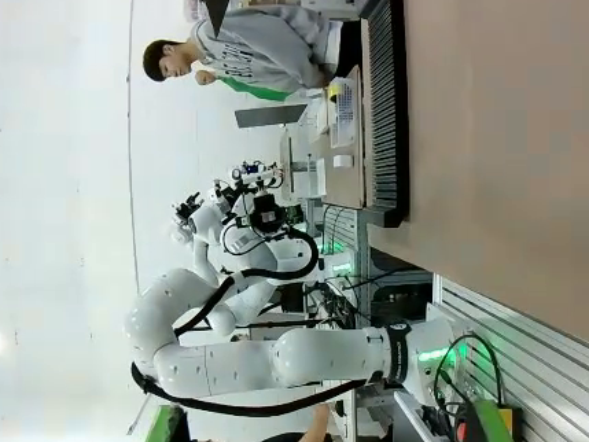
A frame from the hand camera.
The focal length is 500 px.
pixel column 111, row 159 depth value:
5185 mm
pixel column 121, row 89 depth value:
5136 mm
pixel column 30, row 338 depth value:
5115 mm
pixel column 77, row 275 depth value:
5200 mm
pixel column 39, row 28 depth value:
4866 mm
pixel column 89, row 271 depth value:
5227 mm
